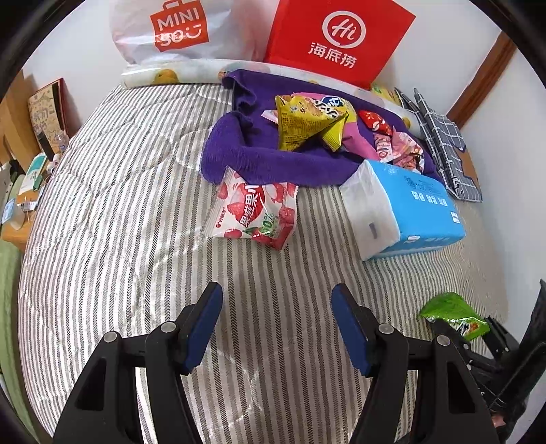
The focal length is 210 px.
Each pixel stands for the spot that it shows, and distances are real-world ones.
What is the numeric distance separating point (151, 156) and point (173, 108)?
10.0 cm

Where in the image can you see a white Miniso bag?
(177,30)

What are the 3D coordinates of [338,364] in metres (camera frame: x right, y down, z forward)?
(0.049, 0.107, 0.140)

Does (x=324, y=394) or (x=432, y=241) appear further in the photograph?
(x=432, y=241)

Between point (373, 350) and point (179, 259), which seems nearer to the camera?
point (373, 350)

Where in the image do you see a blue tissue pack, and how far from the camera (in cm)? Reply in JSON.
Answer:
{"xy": [409, 208], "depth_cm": 16.0}

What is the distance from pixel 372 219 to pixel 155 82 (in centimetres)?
37.1

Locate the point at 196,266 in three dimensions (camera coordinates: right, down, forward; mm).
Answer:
(-61, 26, 150)

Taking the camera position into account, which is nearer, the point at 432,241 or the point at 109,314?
the point at 109,314

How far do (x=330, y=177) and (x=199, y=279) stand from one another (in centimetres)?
15.2

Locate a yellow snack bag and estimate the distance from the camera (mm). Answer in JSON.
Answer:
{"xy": [307, 121], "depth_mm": 184}

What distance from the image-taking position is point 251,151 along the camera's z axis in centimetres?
16.9

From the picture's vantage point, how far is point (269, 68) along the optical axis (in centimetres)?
26.4

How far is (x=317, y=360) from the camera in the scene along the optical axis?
139 mm

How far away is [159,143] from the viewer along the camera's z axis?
196mm

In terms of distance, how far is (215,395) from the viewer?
109 millimetres

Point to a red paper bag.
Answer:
(337,37)

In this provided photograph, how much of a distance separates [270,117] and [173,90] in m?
0.18

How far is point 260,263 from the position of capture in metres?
0.17

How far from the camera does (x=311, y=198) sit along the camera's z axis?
209mm

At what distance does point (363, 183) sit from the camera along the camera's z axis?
0.610ft

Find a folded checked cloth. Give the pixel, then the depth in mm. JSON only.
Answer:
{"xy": [443, 143], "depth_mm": 325}

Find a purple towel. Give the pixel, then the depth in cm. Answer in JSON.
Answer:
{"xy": [246, 153], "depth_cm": 16.9}
